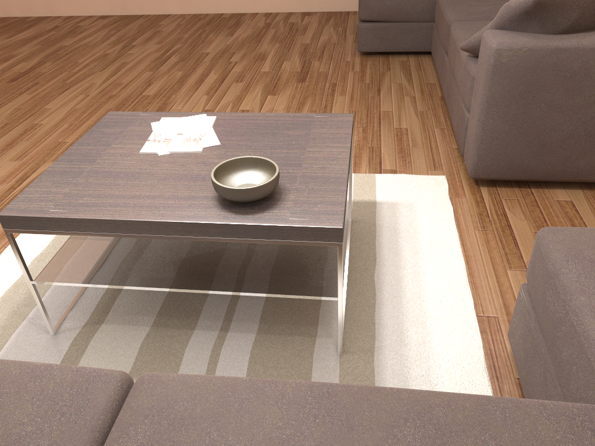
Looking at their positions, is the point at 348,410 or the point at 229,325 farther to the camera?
the point at 229,325

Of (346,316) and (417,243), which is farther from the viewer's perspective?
(417,243)

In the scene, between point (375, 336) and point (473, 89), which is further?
point (473, 89)

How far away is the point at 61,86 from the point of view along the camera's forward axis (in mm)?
4367

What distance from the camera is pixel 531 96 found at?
240 centimetres

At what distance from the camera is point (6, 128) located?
12.1 feet

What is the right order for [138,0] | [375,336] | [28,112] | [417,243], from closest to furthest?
[375,336]
[417,243]
[28,112]
[138,0]

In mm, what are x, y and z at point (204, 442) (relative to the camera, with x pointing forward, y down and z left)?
(955, 407, 172)

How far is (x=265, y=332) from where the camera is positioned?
1931 millimetres

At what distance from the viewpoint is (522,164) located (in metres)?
2.59

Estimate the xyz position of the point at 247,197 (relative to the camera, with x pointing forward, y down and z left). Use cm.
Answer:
(158, -8, 15)

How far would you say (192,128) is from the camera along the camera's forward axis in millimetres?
2136

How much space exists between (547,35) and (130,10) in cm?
559

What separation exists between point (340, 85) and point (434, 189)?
1.70 m

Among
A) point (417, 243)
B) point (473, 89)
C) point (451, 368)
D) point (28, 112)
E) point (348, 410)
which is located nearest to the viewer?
point (348, 410)

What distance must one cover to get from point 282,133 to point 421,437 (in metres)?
1.39

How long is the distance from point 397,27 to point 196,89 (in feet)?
5.98

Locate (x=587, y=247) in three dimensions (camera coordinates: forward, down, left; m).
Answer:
(1.41, 0.07, -0.79)

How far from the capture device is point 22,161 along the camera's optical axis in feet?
10.6

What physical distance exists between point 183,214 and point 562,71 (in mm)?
1821

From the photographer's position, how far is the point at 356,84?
4101 millimetres

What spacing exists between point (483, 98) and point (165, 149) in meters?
1.50

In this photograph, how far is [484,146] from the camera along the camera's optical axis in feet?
8.42
